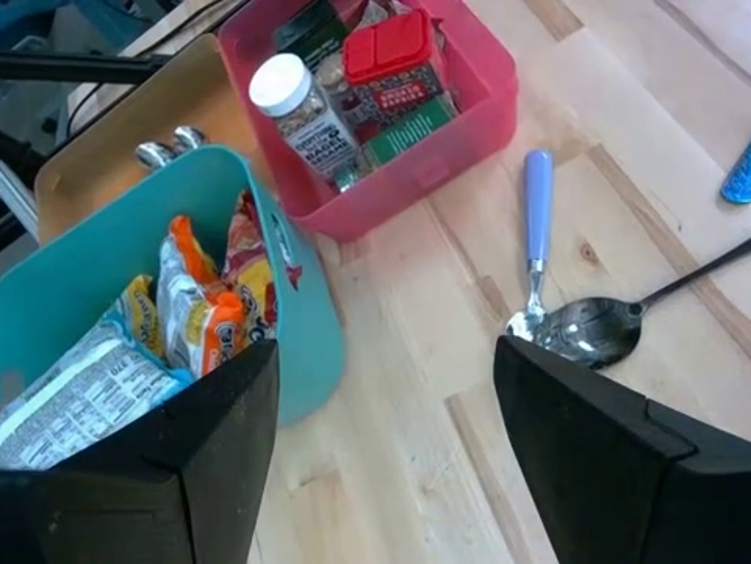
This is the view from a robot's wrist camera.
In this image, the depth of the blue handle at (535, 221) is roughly 35 centimetres.
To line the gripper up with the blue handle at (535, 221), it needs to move 12 centimetres to the right.
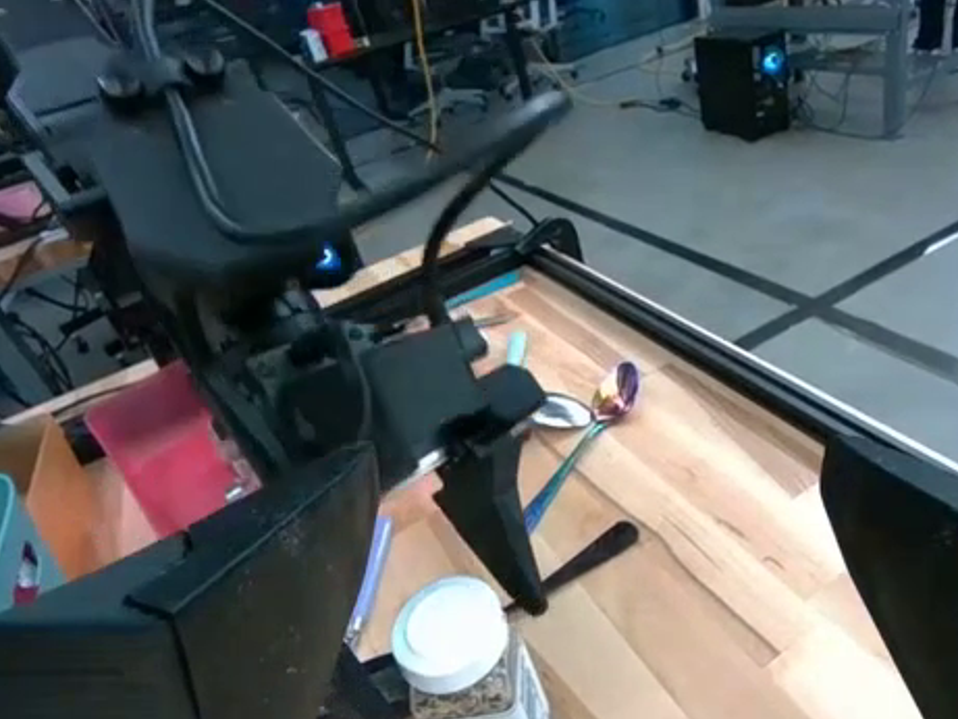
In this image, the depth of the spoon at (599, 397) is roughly 52 centimetres.
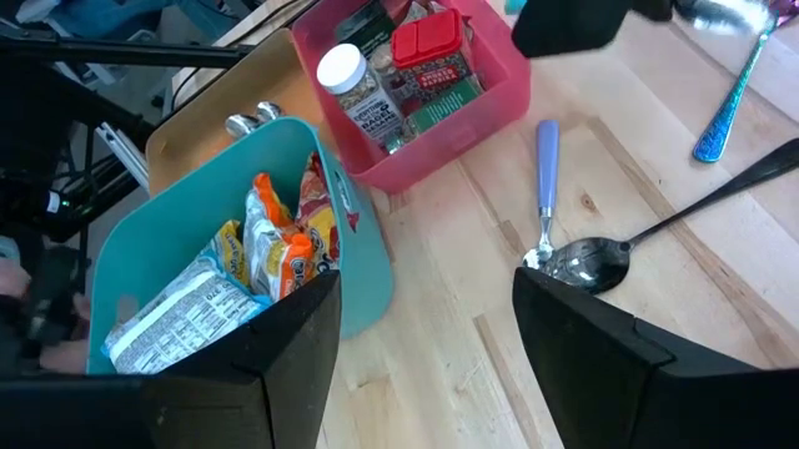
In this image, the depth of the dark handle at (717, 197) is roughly 30 centimetres.
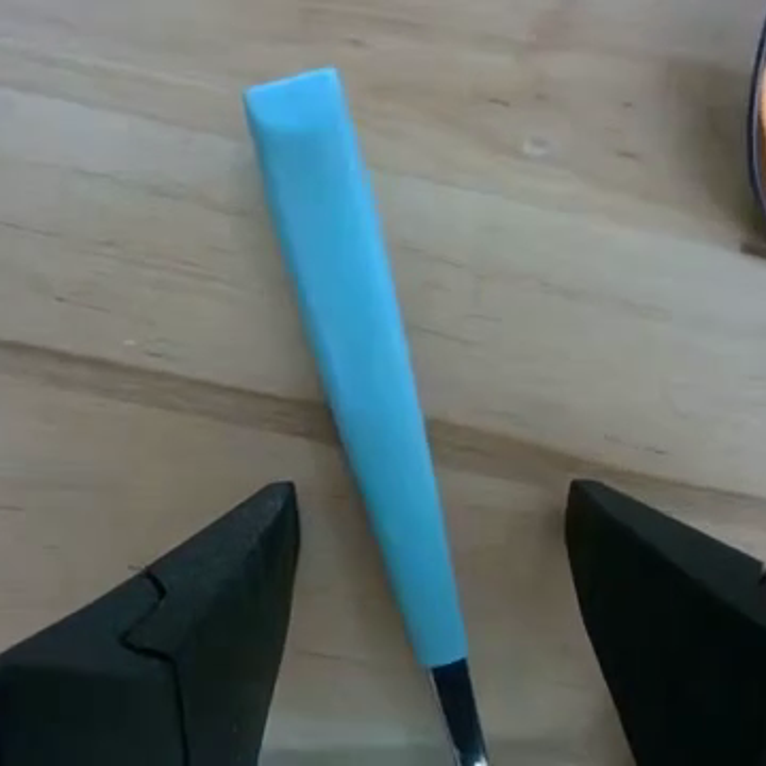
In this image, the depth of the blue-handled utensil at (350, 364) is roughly 10 centimetres.
